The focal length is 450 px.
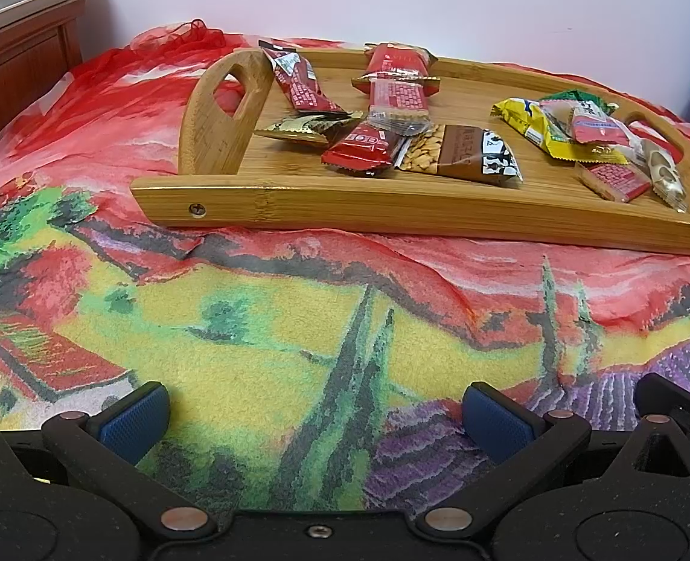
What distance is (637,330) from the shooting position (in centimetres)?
17.8

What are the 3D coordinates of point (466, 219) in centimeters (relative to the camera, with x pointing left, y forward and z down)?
(-5.7, 20.4, -2.8)

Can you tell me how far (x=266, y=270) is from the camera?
19.1 cm

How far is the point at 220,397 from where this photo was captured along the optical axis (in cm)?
15.0

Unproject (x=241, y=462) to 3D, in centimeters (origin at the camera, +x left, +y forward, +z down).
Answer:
(3.3, 13.5, 5.9)

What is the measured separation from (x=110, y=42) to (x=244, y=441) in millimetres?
670

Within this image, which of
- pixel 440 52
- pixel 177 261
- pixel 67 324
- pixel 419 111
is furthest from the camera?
pixel 440 52

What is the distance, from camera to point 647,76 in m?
0.544

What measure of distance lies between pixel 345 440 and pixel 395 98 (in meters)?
0.214

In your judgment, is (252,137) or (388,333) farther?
(252,137)

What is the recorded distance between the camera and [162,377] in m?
0.154

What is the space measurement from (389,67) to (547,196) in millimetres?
166

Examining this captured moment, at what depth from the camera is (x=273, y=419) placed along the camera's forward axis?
14.6 centimetres

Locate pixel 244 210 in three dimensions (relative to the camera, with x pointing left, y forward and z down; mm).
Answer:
(45, 200, -32)

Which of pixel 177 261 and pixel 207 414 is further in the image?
pixel 177 261

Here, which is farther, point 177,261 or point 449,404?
point 177,261

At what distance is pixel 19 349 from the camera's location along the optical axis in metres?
0.156

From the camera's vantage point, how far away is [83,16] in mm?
514

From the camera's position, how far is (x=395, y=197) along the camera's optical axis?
19.6 centimetres

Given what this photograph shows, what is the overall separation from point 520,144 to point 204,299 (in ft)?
0.757

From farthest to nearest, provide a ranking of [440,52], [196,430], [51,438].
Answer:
[440,52]
[196,430]
[51,438]

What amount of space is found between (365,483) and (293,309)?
7.5 cm

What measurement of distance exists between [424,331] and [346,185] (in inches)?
2.82
